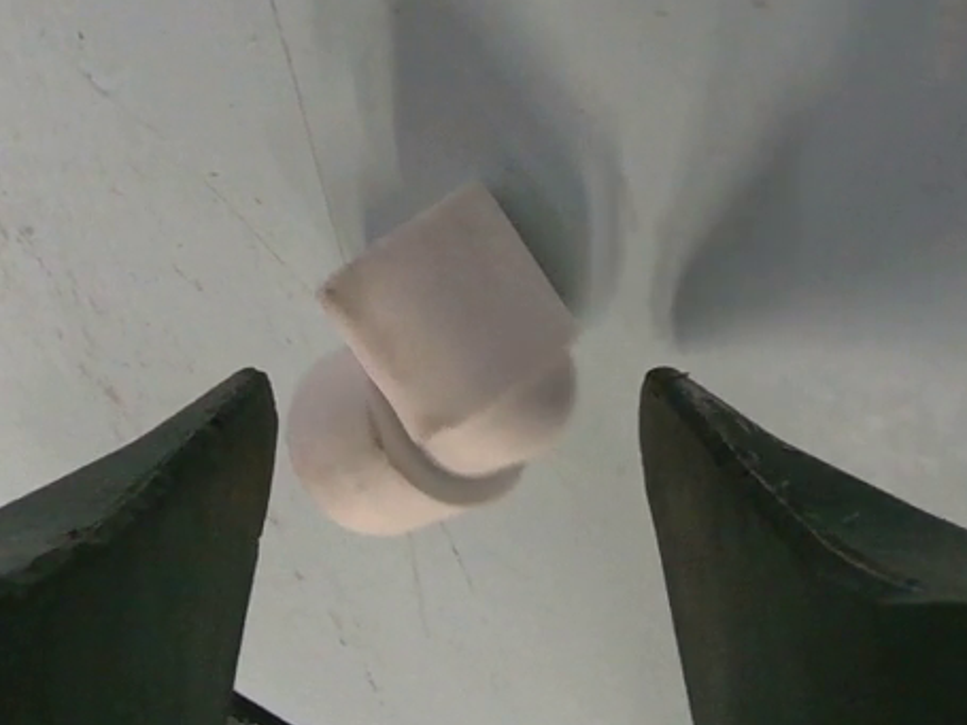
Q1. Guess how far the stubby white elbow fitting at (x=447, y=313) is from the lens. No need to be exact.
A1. 14 cm

